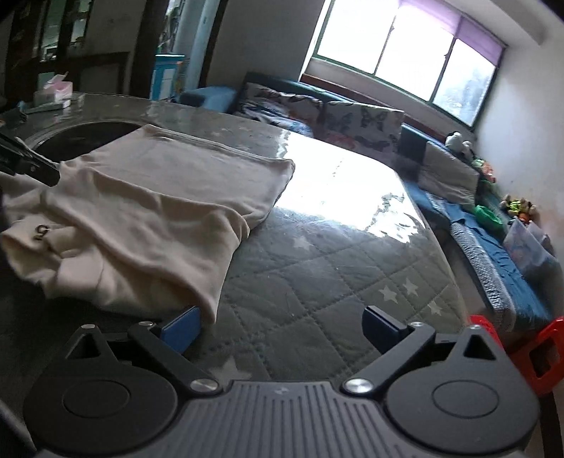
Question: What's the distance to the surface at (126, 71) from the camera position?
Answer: About 197.2 centimeters from the camera.

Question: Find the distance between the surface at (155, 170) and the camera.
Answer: Estimated at 30.6 centimeters.

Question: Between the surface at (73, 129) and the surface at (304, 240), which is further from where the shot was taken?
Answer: The surface at (73, 129) is the more distant one.

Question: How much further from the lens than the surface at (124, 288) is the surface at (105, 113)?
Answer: Around 32.7 centimeters deeper.

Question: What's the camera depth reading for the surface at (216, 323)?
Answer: Roughly 17.2 centimeters from the viewpoint.

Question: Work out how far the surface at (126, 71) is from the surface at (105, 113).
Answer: Just about 230.6 centimeters.

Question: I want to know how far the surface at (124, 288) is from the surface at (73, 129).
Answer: About 45.8 centimeters, straight-line.

